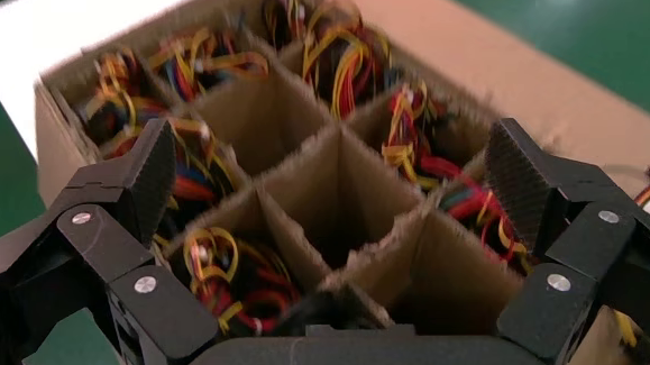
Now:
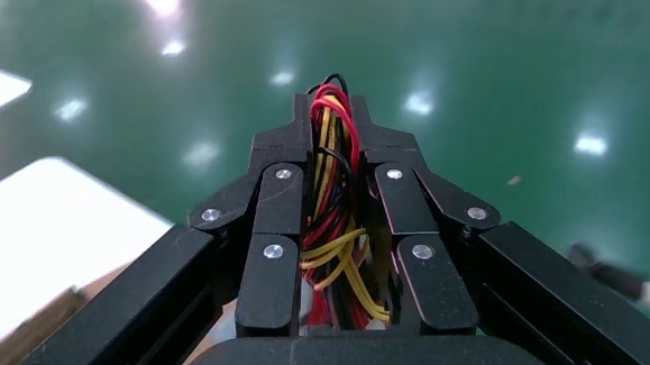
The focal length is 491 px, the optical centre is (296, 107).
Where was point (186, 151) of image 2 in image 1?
out of view
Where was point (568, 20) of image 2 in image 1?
out of view
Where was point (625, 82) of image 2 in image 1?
out of view
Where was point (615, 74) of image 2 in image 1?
out of view
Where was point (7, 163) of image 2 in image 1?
out of view
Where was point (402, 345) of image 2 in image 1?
on the gripper
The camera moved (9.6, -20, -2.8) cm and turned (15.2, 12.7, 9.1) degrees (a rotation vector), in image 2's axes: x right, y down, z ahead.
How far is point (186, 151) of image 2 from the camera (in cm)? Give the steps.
Match in image 1: out of view, so can't triangulate
Depth by eye ≈ 216.4 cm
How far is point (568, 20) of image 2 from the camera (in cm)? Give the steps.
Match in image 1: out of view, so can't triangulate
Depth by eye ≈ 309.6 cm
